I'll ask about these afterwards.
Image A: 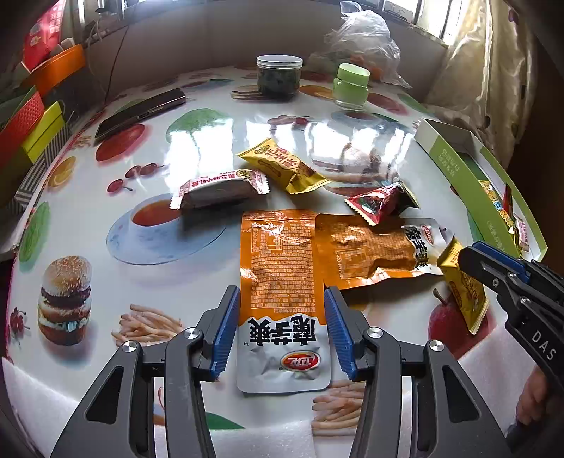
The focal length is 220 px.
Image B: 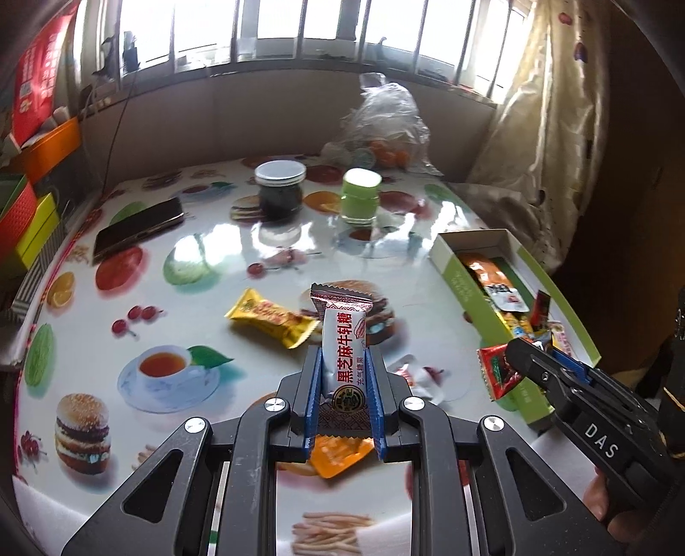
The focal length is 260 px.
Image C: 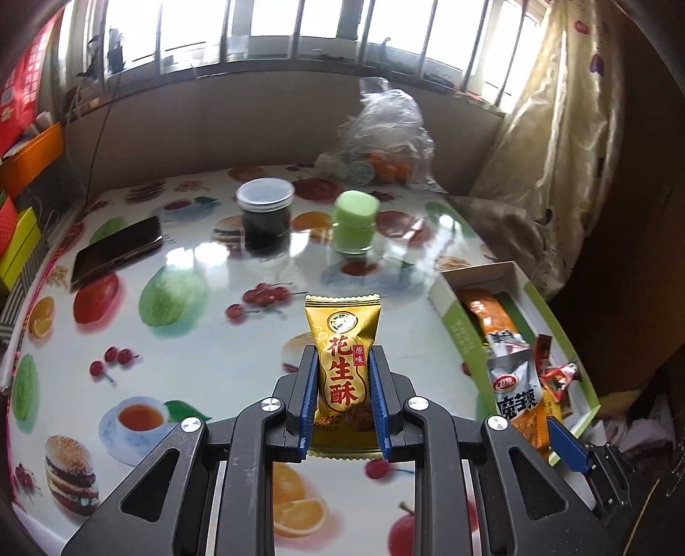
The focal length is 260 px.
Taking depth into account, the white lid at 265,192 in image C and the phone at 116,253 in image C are 23 cm apart.
